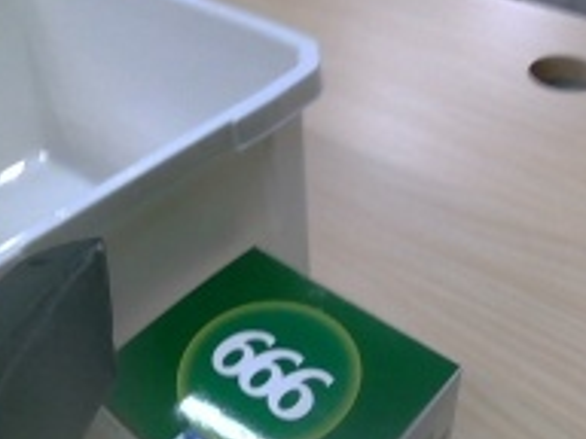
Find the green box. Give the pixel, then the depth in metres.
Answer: <288, 422>, 0.176 meters
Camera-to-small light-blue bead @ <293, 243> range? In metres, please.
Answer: Not in view
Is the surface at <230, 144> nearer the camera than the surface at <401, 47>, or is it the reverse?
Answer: surface at <230, 144>
